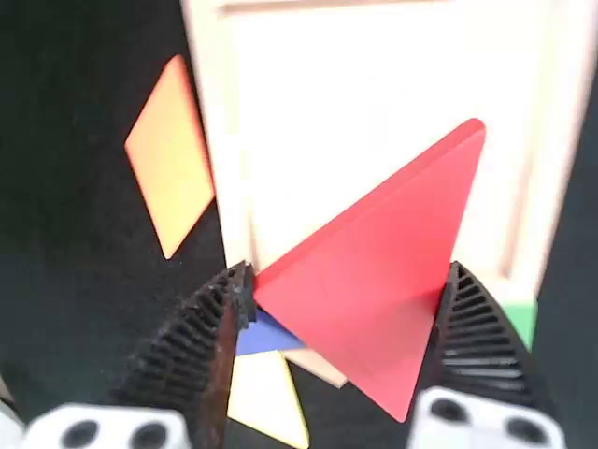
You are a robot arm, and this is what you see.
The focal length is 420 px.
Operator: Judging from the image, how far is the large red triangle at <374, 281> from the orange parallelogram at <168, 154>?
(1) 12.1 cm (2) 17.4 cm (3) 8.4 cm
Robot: (3)
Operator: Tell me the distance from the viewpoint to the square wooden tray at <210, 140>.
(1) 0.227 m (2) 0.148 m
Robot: (2)
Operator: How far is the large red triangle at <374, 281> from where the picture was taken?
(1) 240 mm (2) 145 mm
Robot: (2)
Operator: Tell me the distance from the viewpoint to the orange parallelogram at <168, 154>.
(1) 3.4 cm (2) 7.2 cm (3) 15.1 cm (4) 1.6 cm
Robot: (3)
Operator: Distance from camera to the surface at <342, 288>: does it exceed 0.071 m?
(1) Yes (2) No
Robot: (1)
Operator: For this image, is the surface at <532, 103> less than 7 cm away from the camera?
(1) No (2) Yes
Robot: (1)
